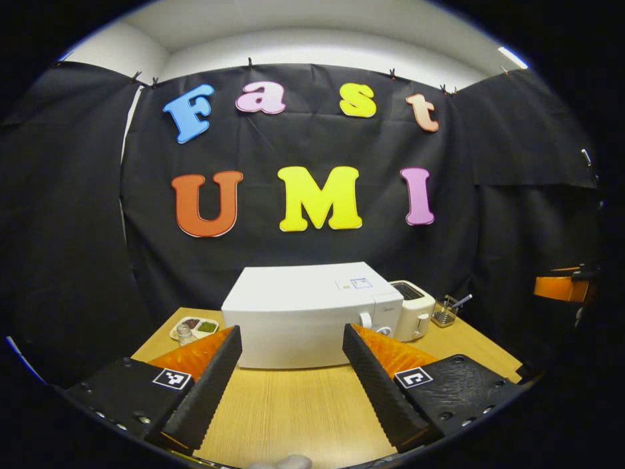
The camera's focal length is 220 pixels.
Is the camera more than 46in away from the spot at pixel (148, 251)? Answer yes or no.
no
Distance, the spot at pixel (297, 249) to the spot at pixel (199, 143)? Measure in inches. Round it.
25
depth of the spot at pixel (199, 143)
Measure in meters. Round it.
0.70
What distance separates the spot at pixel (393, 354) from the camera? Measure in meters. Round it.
0.10
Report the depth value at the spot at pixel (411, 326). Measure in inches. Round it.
19
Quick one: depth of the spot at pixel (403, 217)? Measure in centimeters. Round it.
85
